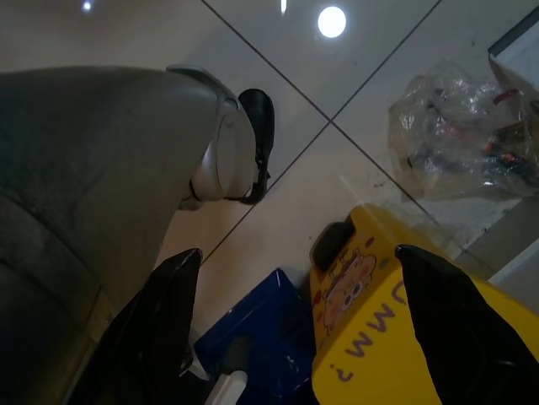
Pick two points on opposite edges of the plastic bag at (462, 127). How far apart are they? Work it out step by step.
Physical size ≈ 19.9 cm
Opposite edges: (461, 69), (465, 195)
Size in pixels = √((465 − 461)² + (195 − 69)²) = 126 px
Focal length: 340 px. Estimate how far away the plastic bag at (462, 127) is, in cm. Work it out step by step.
Distance from the camera = focal length × physical size / size in pixels = 340 × 19.9 / 126 = 53.7 cm
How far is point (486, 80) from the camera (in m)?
0.526
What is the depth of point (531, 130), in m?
0.513
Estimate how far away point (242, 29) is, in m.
0.540
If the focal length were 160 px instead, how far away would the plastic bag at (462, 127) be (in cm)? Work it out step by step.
Distance from the camera = focal length × physical size / size in pixels = 160 × 19.9 / 126 = 25.3 cm
